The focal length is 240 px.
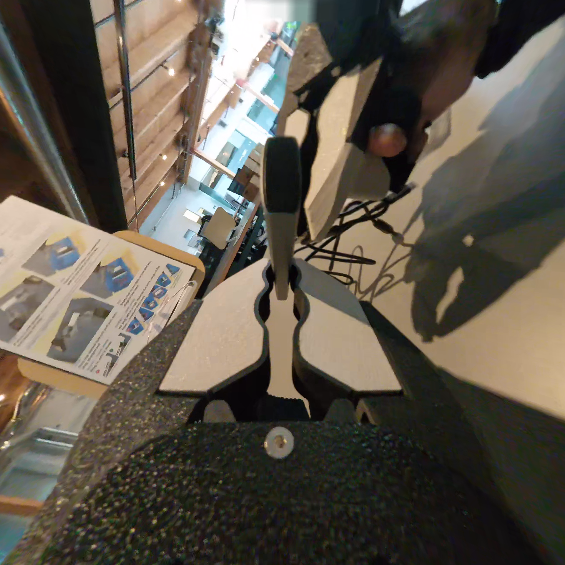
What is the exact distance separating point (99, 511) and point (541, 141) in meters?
0.29

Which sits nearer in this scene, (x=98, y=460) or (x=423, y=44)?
(x=98, y=460)

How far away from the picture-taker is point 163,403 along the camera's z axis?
0.196 feet

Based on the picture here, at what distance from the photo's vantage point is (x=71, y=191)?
115.12 inches

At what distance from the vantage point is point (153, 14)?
12.942 feet

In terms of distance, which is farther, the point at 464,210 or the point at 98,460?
the point at 464,210

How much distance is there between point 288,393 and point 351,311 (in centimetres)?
24.2

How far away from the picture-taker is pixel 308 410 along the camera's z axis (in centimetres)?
24.9

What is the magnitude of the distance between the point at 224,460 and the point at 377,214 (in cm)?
27.6

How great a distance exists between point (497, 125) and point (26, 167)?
4.33 m

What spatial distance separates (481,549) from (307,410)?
23.1 cm

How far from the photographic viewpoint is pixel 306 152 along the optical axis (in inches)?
6.20

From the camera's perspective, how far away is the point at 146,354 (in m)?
0.07

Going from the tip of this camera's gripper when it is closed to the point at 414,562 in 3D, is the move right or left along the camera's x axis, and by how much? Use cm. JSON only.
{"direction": "right", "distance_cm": 2.1}

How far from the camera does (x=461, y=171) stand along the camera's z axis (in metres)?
0.22

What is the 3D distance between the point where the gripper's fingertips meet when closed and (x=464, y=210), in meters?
0.17

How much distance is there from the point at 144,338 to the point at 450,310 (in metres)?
0.53

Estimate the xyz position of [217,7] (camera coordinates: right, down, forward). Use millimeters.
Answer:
(-1284, -5471, 4711)

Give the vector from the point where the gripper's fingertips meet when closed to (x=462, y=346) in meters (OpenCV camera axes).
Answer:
(0.116, 0.052, 0.009)

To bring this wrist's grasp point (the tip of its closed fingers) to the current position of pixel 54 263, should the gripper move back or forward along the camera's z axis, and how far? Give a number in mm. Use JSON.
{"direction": "forward", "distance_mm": 357}

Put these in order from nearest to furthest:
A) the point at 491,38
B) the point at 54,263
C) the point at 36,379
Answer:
the point at 491,38 < the point at 36,379 < the point at 54,263

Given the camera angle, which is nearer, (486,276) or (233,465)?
(233,465)

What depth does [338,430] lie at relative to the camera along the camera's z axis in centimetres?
5.1

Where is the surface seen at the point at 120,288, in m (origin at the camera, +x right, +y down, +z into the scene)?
(-0.352, 0.013, 0.514)

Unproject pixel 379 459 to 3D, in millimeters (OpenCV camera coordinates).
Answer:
(19, 35, 47)

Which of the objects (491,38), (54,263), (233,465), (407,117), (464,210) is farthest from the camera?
(54,263)

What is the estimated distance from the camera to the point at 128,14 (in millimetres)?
3458
